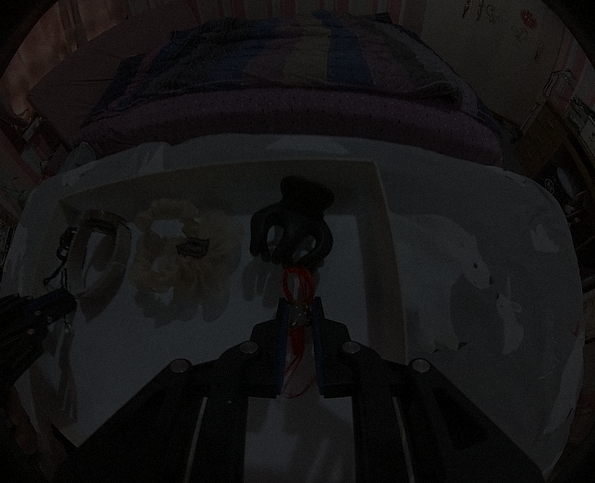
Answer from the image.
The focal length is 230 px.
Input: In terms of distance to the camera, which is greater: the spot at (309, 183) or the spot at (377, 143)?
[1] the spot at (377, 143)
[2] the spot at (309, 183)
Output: [1] the spot at (377, 143)
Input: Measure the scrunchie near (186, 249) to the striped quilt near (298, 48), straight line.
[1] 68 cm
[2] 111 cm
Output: [2] 111 cm
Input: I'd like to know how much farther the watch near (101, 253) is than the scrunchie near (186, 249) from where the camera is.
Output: 2 cm.
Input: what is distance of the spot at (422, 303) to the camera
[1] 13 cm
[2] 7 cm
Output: [1] 13 cm
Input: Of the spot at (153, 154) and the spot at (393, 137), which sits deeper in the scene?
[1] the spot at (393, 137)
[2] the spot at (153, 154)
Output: [1] the spot at (393, 137)
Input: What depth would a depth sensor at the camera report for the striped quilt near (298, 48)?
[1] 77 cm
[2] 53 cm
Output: [1] 77 cm
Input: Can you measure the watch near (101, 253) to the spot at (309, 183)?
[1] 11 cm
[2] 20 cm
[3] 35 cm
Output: [2] 20 cm
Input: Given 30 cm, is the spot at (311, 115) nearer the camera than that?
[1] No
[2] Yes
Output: [1] No
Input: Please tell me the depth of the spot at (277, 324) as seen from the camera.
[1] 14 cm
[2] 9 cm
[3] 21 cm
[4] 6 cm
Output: [2] 9 cm
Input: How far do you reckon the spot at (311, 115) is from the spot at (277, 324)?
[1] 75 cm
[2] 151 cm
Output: [1] 75 cm
